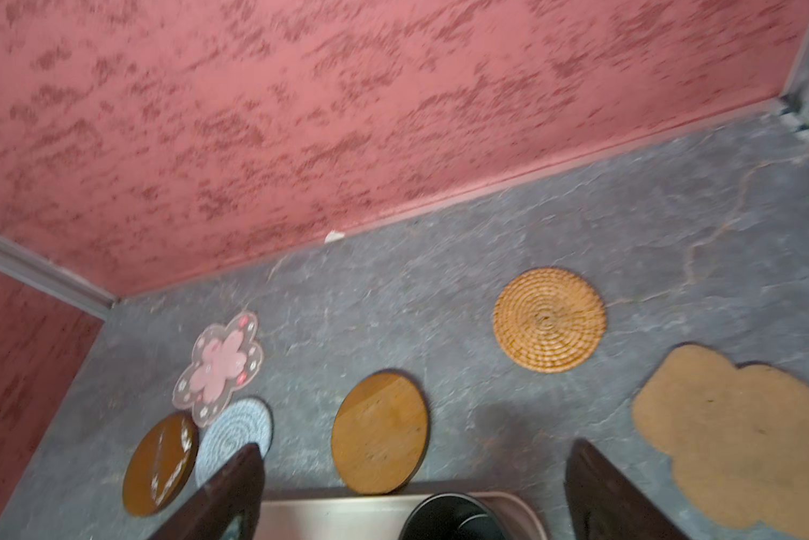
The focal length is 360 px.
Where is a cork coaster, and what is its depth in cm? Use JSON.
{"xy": [378, 438], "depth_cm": 37.1}
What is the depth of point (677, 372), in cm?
30.1
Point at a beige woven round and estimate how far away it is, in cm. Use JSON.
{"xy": [550, 311], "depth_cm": 37.1}
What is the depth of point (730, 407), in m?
0.276
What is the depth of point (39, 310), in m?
0.693
